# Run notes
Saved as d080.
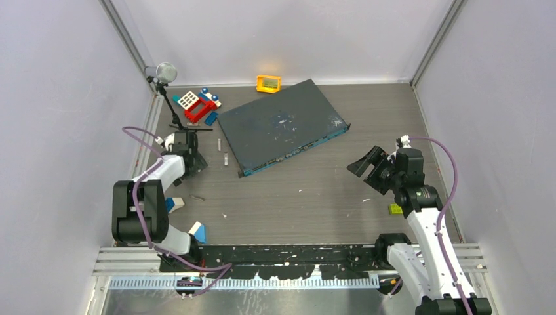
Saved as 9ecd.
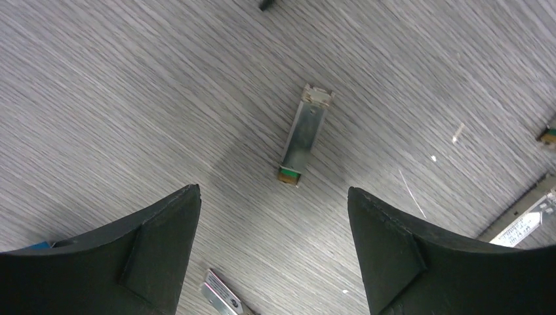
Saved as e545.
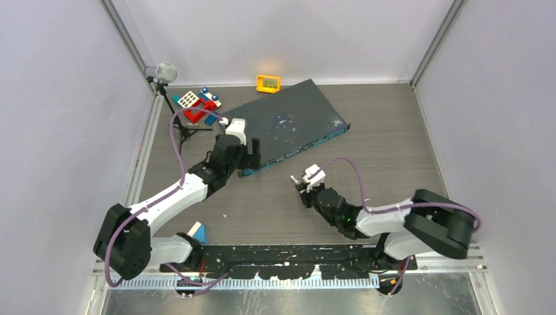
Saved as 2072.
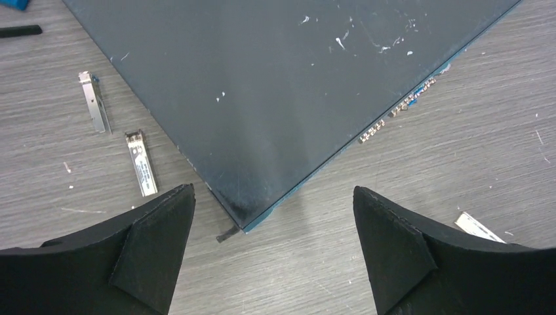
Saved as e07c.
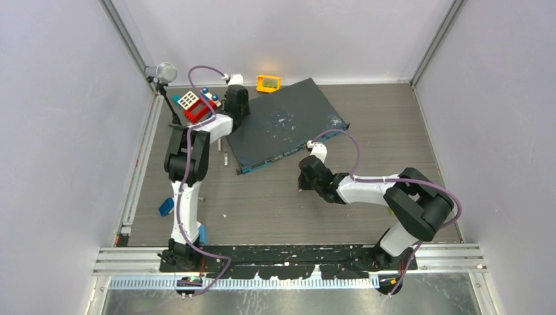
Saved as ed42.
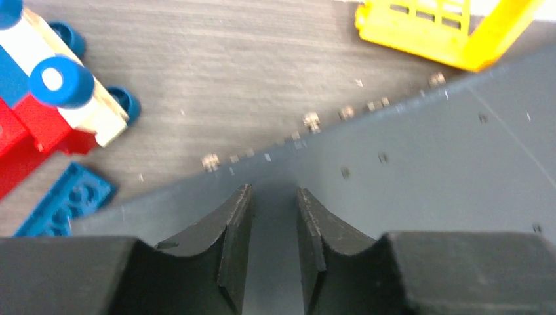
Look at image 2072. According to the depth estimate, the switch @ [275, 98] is 23.3 centimetres from the camera.
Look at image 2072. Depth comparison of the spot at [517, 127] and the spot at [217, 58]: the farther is the spot at [517, 127].
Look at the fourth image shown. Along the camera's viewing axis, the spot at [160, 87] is 22.1 centimetres out.
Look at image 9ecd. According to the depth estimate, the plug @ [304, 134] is 14.2 centimetres from the camera.
